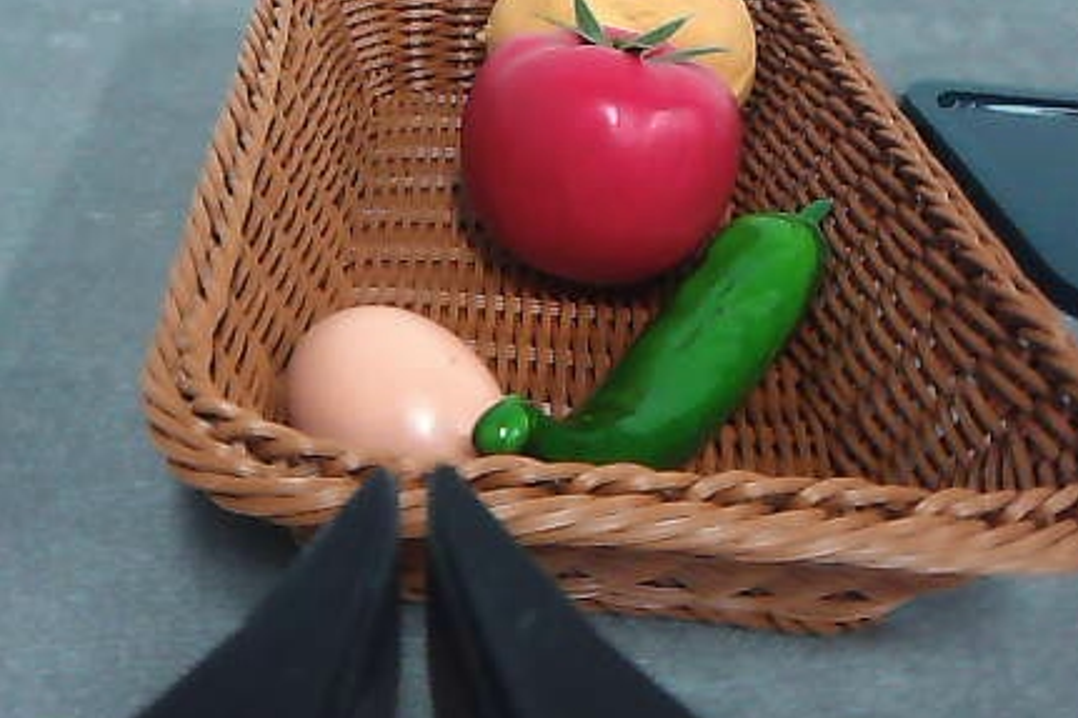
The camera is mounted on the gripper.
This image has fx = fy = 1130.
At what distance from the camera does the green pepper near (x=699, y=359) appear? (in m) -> Roughly 0.274m
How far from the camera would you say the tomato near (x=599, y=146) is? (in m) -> Roughly 0.303m
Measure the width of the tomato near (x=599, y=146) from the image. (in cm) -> Roughly 7.8cm
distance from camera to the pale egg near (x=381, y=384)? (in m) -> Roughly 0.244m
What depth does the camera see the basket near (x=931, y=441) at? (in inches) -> Roughly 10.4in
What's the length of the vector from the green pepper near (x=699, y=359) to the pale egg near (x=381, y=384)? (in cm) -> Roughly 8.1cm
